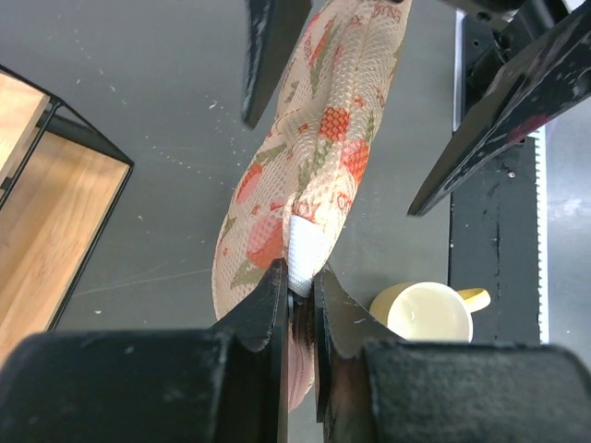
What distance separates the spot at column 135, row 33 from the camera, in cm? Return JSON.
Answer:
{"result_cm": 45.3}
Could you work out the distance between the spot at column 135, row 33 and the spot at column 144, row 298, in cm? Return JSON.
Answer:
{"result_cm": 33.1}
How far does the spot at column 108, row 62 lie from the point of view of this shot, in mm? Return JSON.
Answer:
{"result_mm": 443}
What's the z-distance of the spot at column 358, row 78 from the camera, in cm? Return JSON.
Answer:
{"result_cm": 15.6}
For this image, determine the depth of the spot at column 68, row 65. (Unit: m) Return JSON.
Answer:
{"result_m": 0.438}
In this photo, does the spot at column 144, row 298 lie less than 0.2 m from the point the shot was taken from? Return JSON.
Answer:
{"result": false}
